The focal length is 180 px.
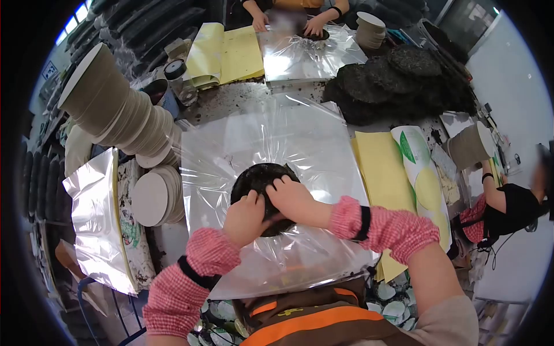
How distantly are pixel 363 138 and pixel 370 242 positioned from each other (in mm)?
326

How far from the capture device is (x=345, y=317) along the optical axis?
19.7cm

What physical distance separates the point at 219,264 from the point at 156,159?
339mm

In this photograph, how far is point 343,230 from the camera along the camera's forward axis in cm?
30.8

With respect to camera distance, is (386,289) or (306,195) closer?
(306,195)

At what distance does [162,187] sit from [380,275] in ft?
2.27

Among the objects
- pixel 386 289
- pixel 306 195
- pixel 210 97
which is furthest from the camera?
pixel 386 289

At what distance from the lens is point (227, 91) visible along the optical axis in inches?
22.30

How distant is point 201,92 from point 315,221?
612 millimetres

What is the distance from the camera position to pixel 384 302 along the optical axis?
832 millimetres

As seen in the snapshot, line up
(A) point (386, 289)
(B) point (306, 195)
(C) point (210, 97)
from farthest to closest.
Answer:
(A) point (386, 289), (C) point (210, 97), (B) point (306, 195)

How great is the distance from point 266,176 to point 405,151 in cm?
46.5

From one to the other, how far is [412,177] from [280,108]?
497 mm

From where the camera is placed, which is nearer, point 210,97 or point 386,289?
point 210,97

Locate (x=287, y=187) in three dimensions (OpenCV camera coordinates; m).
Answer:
(-0.006, 0.014, 0.386)

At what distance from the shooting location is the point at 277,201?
376mm

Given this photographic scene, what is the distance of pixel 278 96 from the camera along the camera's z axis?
22.50 inches

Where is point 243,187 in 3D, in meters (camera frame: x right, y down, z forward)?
(-0.112, 0.018, 0.419)

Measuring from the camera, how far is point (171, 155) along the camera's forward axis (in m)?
0.44

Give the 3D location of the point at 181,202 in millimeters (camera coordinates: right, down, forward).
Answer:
(-305, 63, 428)

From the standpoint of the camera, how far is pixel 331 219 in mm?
322

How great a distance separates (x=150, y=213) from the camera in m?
0.35
